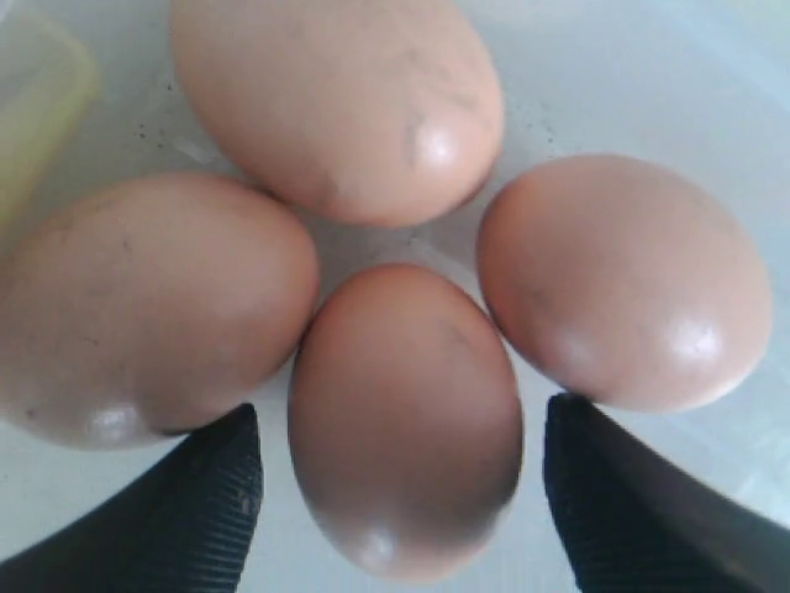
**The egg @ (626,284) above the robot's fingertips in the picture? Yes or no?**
Yes

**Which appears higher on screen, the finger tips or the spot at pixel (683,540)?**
The finger tips

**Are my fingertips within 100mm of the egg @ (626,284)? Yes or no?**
Yes

